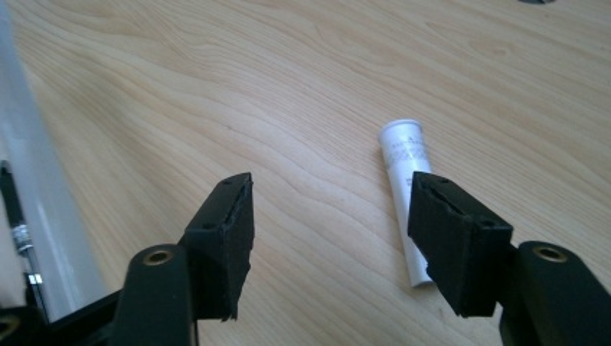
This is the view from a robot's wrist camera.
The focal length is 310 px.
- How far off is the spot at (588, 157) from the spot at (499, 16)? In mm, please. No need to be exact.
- 142 mm.
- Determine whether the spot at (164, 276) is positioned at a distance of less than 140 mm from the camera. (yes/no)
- Yes.
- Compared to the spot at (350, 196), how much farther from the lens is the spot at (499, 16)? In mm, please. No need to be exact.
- 78 mm.
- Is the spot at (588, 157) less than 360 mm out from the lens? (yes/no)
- Yes.
